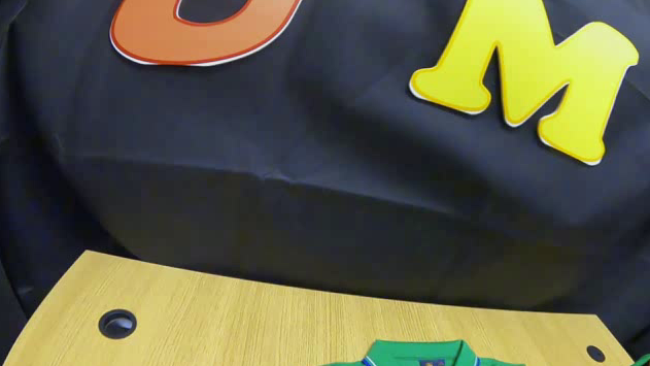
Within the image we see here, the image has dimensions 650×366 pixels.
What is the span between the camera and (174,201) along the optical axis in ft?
1.407

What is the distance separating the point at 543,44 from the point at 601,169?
0.244 meters

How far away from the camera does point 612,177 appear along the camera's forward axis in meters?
0.395

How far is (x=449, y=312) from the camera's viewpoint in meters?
0.469

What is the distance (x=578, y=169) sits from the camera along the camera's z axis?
1.300 feet

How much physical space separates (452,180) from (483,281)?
221 mm

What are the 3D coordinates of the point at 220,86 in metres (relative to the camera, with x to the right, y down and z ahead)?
(-0.131, -0.142, 0.384)

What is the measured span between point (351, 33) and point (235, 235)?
1.100 feet

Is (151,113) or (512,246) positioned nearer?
(151,113)

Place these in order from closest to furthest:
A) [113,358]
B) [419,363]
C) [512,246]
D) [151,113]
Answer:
1. [113,358]
2. [419,363]
3. [151,113]
4. [512,246]

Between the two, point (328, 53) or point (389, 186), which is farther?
point (389, 186)

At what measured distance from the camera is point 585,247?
44.4 centimetres

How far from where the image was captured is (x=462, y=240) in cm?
44.8

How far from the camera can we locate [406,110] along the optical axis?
1.288ft

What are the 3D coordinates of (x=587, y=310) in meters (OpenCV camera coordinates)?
(0.592, 0.295, 0.516)

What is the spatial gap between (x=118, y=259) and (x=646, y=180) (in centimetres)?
90.0

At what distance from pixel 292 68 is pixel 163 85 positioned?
167 mm

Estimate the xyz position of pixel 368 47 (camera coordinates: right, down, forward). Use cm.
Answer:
(4.3, -19.0, 37.2)

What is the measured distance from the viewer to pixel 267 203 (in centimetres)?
43.2

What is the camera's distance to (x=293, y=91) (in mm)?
389

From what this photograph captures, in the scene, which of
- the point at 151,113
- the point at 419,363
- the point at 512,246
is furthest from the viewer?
the point at 512,246

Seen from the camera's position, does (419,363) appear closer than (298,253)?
Yes

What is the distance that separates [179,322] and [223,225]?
6.24 inches
